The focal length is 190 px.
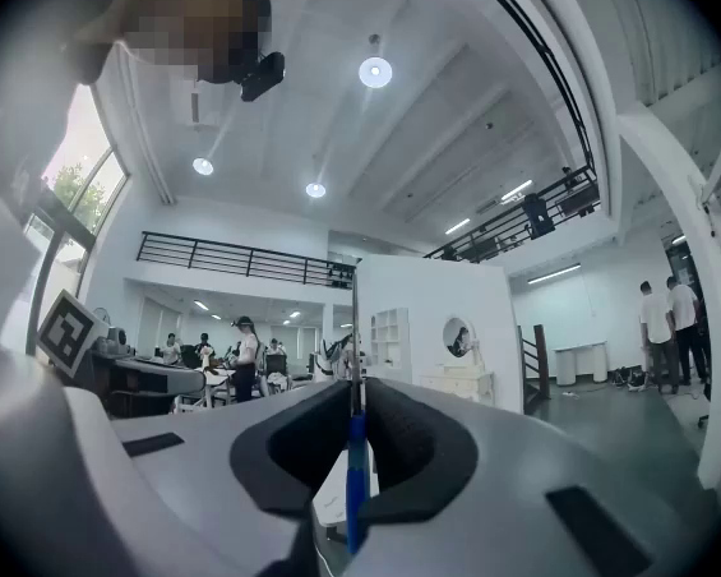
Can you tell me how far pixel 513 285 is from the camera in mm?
3763

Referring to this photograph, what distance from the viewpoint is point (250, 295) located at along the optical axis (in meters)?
4.08

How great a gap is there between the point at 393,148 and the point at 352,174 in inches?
53.58

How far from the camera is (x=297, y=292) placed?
4651 millimetres

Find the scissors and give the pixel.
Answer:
[354,472]

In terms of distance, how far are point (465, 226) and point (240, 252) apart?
7.72 meters

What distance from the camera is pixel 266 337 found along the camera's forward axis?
7971 mm

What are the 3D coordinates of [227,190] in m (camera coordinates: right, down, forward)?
(-3.770, -2.745, 4.433)

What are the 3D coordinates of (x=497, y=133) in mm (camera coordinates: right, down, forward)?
(3462, -3896, 3393)

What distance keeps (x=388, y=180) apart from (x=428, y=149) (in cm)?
149.8

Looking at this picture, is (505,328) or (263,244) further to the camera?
(263,244)

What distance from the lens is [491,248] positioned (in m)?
3.69

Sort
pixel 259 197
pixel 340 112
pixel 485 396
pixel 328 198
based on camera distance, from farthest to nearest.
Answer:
pixel 328 198 → pixel 259 197 → pixel 340 112 → pixel 485 396

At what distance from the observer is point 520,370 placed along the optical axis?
1737 millimetres

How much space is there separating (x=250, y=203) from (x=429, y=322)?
5.40 metres

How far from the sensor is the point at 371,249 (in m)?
7.81

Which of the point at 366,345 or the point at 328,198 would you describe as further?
the point at 328,198

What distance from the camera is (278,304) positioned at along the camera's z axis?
4.90 meters
